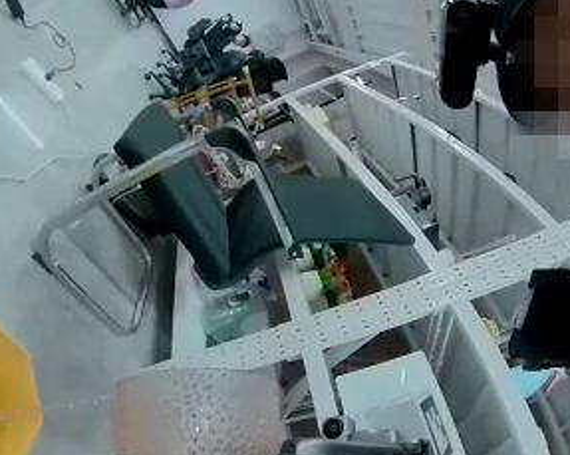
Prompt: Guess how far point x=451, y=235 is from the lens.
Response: Looks like 5.5 feet.

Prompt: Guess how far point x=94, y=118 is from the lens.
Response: Looks like 4.5 feet.

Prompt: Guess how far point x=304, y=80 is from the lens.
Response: Looks like 11.1 feet.

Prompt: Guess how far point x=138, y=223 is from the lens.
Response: Looks like 4.2 feet.

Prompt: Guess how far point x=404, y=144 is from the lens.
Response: Looks like 6.0 feet.

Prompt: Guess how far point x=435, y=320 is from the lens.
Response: Looks like 3.2 feet.

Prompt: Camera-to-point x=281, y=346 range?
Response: Estimated at 2.7 feet.

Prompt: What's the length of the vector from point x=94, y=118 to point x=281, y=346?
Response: They're about 4.7 feet apart.

